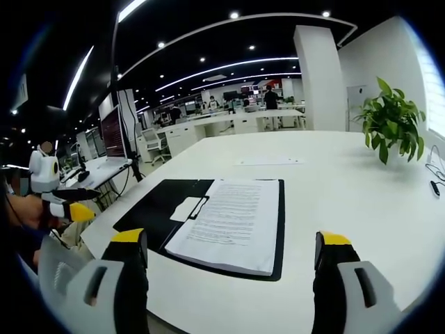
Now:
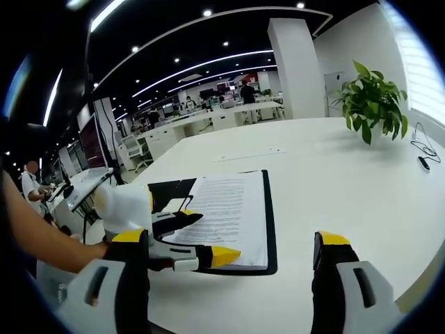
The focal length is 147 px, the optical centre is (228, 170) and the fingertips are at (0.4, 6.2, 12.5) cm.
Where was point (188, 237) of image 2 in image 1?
[200, 237]
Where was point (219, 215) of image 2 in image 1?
[233, 219]
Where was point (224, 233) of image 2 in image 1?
[236, 236]
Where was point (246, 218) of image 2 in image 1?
[259, 225]
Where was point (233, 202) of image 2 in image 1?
[247, 207]
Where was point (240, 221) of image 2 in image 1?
[253, 227]
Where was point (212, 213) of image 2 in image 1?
[226, 216]
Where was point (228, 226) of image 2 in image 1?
[240, 230]
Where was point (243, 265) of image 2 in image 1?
[250, 269]
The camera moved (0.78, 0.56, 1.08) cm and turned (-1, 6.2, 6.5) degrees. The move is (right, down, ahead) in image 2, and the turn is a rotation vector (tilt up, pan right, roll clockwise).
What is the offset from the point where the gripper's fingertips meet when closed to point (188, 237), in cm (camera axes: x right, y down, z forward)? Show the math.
Match in image 1: (200, 237)
Lens distortion: small
With the camera's turn undone = (200, 237) rotated by (1, -6.2, -6.5) degrees = (191, 239)
Shift in x = 191 − 188 = 3 px, too small to triangulate
Estimated depth ≈ 26.7 cm
Right of the camera ≈ -8.1 cm
Down from the camera ≈ 13.5 cm
From the fingertips = (right, down, depth) − fingertips = (-8.1, 13.5, 26.7) − (0.4, 6.2, 12.5) = (-8.5, 7.3, 14.2) cm
Between the fingers? no
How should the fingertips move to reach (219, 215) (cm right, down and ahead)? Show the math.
Match in image 1: (233, 219)
Lens distortion: small
With the camera's turn undone = (233, 219) rotated by (1, -6.2, -6.5) degrees = (222, 216)
Shift in x = 222 − 219 = 3 px, too small to triangulate
Estimated depth ≈ 30.8 cm
Right of the camera ≈ -1.9 cm
Down from the camera ≈ 9.7 cm
From the fingertips = (right, down, depth) − fingertips = (-1.9, 9.7, 30.8) − (0.4, 6.2, 12.5) = (-2.3, 3.5, 18.3) cm
Between the fingers? no
